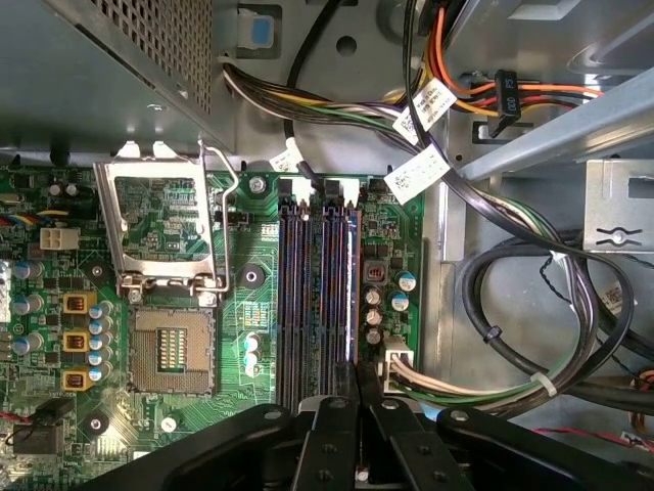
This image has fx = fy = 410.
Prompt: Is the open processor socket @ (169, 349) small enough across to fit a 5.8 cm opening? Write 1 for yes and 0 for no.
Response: 1

